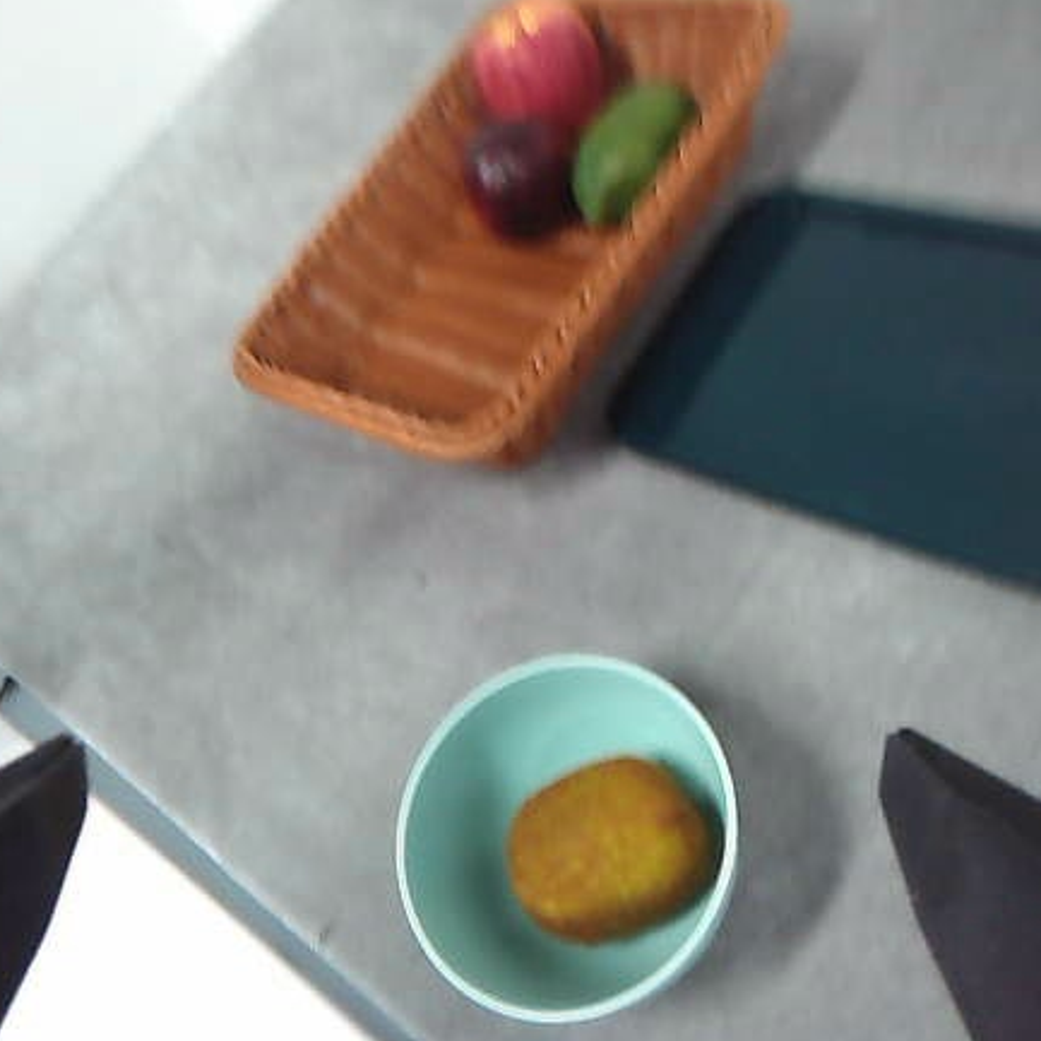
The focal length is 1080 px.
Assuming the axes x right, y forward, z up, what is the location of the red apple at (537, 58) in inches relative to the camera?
(1.1, 22.0, 9.1)
